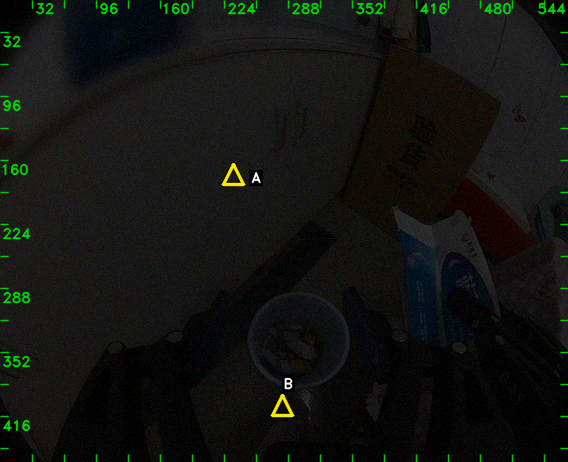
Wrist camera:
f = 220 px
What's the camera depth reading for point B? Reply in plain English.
Its depth is about 566 mm.
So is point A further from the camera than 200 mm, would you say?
yes
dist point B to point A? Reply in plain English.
Straight line: 703 mm.
